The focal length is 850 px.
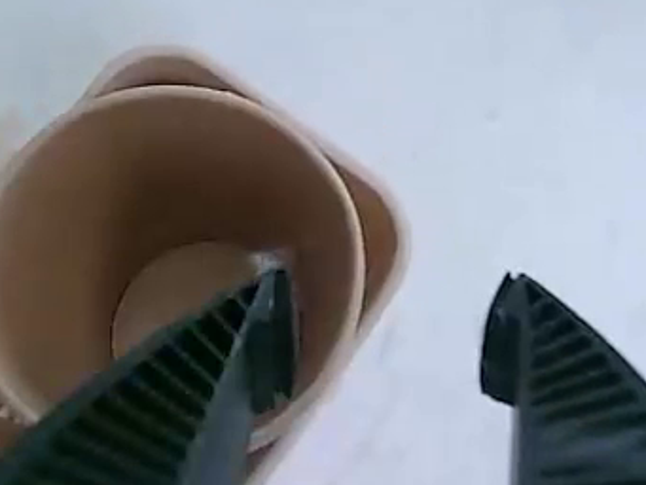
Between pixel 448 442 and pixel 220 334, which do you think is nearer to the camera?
pixel 220 334

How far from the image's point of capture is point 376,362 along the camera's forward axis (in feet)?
1.080

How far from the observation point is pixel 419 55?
1.197ft

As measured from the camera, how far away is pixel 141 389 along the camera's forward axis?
4.22 inches

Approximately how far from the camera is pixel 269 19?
364 mm

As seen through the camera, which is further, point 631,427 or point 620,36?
point 620,36

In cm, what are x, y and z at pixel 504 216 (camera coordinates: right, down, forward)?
(7.4, -1.0, 34.8)

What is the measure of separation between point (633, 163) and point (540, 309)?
25.8 centimetres

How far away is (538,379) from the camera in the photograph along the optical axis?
0.109m

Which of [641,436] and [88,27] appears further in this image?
[88,27]

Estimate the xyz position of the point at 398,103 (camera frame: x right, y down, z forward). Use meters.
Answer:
(0.032, -0.059, 0.358)

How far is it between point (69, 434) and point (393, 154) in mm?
266

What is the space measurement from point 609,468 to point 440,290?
0.808 feet

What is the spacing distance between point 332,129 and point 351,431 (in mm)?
120

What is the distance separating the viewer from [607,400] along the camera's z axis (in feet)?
0.340

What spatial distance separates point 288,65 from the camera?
35.9cm

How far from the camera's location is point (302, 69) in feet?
1.179
